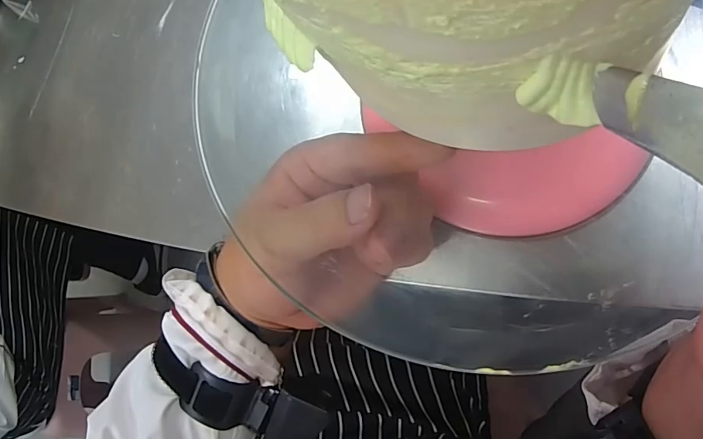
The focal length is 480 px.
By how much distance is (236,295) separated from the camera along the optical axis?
24.5cm

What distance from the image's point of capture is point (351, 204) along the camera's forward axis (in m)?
0.182

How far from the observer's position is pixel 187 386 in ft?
0.835

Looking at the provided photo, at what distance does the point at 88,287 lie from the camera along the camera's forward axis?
1461 mm

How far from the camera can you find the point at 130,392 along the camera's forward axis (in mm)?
265

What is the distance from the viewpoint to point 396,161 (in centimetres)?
18.5

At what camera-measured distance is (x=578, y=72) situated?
9.9cm

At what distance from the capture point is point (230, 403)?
254 millimetres

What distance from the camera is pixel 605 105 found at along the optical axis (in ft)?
0.334
